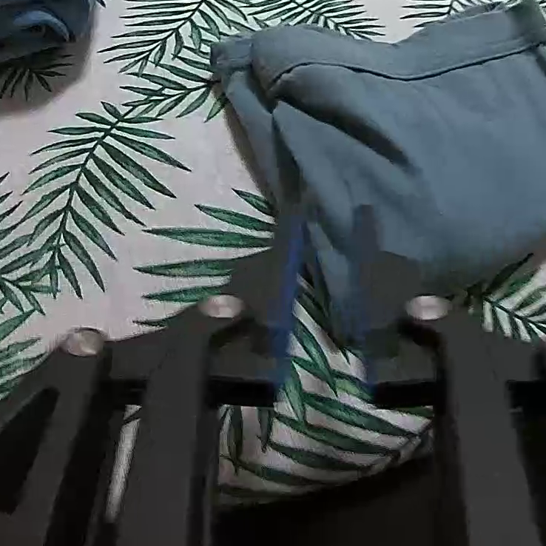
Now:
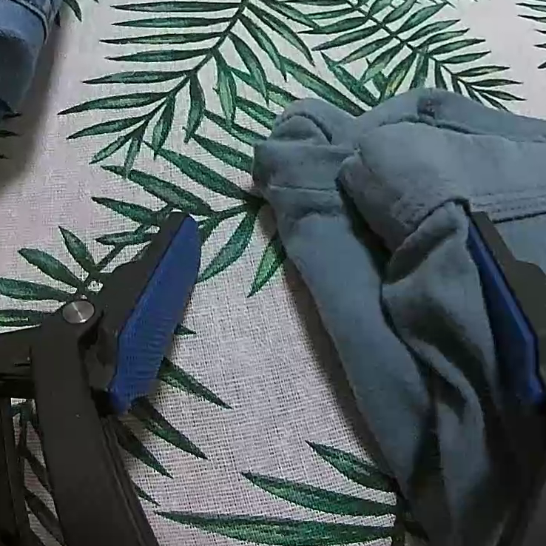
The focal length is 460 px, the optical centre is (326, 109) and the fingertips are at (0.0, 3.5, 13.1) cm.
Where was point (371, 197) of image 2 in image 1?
[259, 62]
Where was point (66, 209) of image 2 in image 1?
[104, 93]
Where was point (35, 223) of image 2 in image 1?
[86, 101]
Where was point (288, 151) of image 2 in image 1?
[226, 42]
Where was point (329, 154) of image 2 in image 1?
[244, 41]
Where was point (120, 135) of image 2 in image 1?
[135, 59]
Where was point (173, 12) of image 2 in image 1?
[163, 0]
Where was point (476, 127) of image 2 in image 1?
[334, 37]
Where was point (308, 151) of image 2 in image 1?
[235, 41]
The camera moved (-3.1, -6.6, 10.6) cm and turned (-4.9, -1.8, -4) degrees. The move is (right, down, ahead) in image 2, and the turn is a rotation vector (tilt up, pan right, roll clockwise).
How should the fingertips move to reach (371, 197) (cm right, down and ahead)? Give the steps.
Same point in image 1: (259, 62)
Lens distortion: small
With the camera's turn undone = (259, 62) rotated by (4.9, 1.8, 4) degrees = (278, 18)
Disparity in y = 18 - 197 = -179 px
Pixels from centre = 18 - 109 = -91 px
Depth = (focal length * move down - pixels from centre * move ahead) / disparity = (460 * (-6.6) - (-91) * 10.6) / (-179) = (-3036 - (-964.6)) / (-179) = -2071.4 / (-179) = 11.6 cm
Right of the camera = (x - centre x) * depth / focal length = (371 - 326) * 11.6 / 460 = 1.1 cm
Down from the camera = (y - centre y) * depth / focal length = (197 - 109) * 11.6 / 460 = 2.2 cm
Offset = (right, down, depth) - fingertips = (1.1, 2.2, 11.6) - (0.0, 3.5, 13.1) = (1.1, -1.3, -1.5) cm
Would closing now pinch that exact spot? maybe
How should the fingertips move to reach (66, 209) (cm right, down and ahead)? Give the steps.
Same point in image 1: (104, 93)
Lens distortion: too large to triangulate
Depth: about 11.9 cm
Right of the camera: about -7.8 cm
Down from the camera: about 3.0 cm
Offset = (right, down, depth) - fingertips = (-7.8, 3.0, 11.9) - (0.0, 3.5, 13.1) = (-7.8, -0.5, -1.2) cm
Would closing now pinch that exact spot? no
